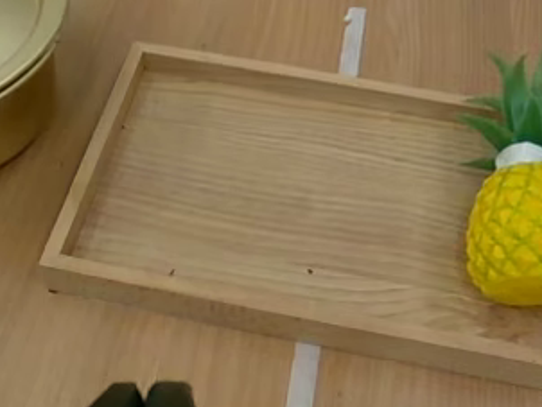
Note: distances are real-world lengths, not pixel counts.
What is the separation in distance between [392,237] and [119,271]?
140 millimetres

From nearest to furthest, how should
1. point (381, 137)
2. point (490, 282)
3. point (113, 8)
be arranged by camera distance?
1. point (490, 282)
2. point (381, 137)
3. point (113, 8)

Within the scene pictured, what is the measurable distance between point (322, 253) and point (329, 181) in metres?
0.046

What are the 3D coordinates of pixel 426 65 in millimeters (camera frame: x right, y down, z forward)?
(98, -88, 452)

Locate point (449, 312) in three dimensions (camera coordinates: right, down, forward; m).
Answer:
(0.086, 0.053, 0.341)

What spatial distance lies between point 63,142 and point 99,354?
13.5cm

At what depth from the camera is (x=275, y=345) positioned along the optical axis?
0.333 meters

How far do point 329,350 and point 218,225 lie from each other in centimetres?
8.6

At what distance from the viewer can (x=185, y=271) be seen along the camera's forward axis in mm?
344

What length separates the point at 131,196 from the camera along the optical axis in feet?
1.208

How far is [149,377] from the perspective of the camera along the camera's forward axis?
0.319 m

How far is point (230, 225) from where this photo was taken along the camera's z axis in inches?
14.24

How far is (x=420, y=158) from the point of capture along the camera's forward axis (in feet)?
1.298

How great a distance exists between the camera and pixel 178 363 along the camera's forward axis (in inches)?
12.77

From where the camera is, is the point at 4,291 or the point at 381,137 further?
the point at 381,137

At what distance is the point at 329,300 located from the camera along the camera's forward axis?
340 mm

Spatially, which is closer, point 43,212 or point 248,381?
point 248,381
